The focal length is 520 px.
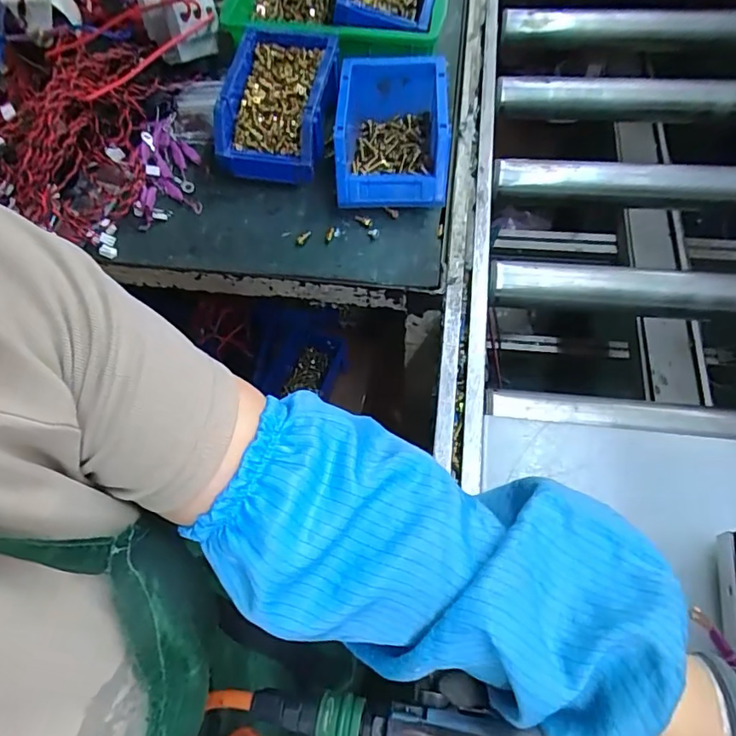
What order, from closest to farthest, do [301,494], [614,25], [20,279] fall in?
[20,279] < [301,494] < [614,25]

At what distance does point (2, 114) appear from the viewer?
0.604m

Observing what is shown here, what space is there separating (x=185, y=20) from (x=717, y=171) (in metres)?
0.615

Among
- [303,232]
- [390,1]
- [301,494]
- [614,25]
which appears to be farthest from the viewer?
[614,25]

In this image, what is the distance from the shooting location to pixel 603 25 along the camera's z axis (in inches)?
29.30

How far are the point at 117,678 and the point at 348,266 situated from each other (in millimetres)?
382

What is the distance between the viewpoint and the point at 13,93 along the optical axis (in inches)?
25.51

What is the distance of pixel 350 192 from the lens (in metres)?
0.507

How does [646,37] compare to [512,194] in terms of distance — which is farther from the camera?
[646,37]

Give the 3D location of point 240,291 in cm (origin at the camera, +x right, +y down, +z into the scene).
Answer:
(-12.8, -7.7, 52.4)

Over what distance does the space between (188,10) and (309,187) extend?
0.243m

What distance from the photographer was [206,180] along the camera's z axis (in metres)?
0.556

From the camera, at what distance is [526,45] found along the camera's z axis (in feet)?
2.704

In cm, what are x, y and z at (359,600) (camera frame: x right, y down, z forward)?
(-0.4, 10.7, 24.1)

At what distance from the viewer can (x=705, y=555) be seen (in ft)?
1.294

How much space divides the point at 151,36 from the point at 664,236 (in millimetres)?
776

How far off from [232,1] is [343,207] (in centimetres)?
35.3

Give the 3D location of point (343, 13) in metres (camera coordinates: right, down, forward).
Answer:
(-0.026, -0.373, 0.548)

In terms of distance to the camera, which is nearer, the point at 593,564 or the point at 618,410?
the point at 593,564

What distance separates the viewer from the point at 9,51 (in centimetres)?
61.9

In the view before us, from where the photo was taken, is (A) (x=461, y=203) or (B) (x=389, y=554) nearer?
(B) (x=389, y=554)

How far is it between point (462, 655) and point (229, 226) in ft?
1.457

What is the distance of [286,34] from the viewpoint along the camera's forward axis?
1.836ft
